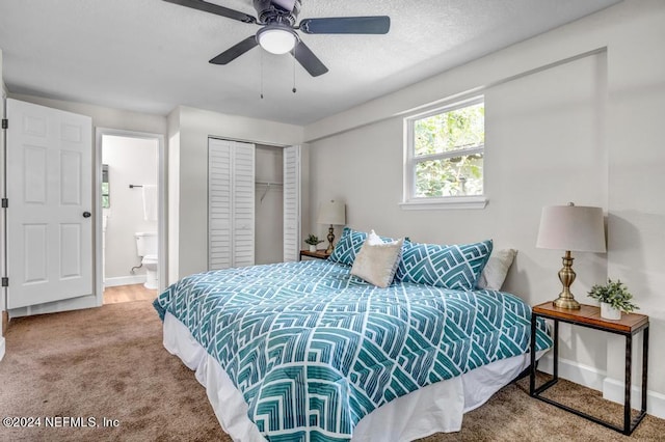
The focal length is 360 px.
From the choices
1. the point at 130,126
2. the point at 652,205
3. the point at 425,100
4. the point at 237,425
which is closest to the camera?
the point at 237,425

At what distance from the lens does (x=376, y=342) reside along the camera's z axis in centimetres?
161

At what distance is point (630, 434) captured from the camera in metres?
1.80

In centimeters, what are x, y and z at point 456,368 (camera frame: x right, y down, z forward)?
(65, 78, 190)

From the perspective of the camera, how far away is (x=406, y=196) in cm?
365

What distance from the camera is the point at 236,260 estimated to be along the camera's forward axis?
15.1ft

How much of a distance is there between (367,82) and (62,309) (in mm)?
4121

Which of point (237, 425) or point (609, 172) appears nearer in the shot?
point (237, 425)

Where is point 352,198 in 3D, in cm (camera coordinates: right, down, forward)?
(24, -27, 430)

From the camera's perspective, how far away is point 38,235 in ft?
12.2

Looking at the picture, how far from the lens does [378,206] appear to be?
3.96m

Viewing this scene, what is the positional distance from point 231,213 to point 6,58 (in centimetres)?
245

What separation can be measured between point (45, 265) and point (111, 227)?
1731mm

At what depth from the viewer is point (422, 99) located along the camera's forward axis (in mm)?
3357

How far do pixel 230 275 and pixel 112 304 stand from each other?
2.60 metres

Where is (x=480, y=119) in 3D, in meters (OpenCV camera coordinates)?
(1.26, -0.86, 3.07)

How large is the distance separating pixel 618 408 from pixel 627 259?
2.77 ft

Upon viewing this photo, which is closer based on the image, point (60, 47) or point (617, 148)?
point (617, 148)

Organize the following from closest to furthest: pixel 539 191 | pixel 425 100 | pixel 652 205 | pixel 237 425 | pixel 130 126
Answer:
pixel 237 425
pixel 652 205
pixel 539 191
pixel 425 100
pixel 130 126

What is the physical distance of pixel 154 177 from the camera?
577 cm

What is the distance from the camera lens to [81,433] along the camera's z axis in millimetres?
1792

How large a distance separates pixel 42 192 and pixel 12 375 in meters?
2.05
